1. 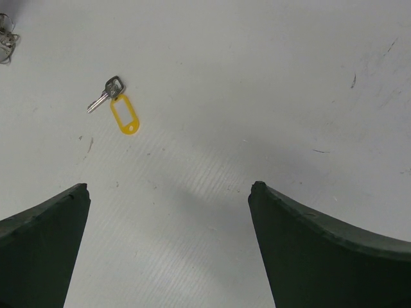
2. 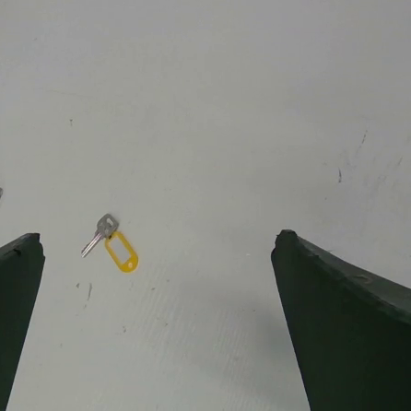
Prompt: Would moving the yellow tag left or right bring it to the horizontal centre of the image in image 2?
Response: right

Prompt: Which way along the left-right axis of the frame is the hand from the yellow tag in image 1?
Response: right

